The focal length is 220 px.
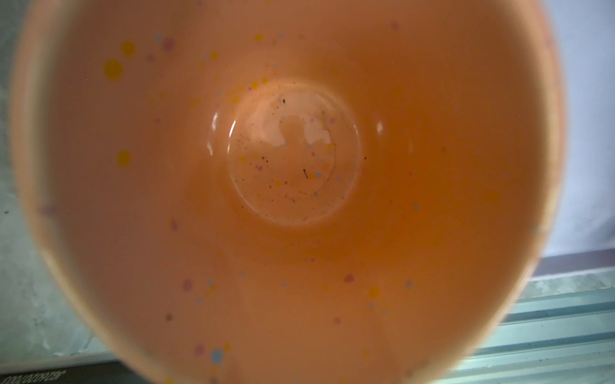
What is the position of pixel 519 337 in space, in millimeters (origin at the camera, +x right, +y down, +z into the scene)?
(178, 114, 175)

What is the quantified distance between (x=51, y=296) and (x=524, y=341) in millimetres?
357

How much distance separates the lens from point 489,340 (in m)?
0.175

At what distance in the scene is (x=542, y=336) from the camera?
0.176 m

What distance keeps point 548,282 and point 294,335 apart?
0.717 feet

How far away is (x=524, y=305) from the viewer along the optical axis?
167 mm

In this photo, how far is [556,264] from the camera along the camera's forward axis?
0.497ft

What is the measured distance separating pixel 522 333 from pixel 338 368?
225mm

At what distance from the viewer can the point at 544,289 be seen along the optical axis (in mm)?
164

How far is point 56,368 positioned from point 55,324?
3.9 centimetres

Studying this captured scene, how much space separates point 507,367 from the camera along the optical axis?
0.596 feet

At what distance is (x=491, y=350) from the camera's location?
0.581 ft

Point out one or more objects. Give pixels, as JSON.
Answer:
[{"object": "orange cup", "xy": [292, 149]}]

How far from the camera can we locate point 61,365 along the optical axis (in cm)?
16.1

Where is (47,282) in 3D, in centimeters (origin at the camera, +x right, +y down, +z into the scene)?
(-16.9, 5.9, 14.3)
